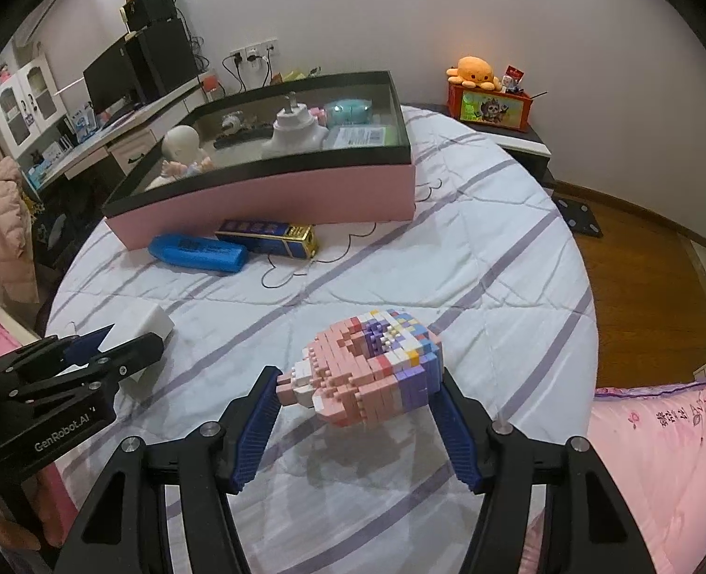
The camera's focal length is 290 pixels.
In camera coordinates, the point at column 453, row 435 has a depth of 8 cm.
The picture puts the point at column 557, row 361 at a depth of 13 cm.
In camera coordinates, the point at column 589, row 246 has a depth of 102 cm.
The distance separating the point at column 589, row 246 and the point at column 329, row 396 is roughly 148 cm.
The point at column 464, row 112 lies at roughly 91 cm from the camera.
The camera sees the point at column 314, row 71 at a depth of 90 cm.
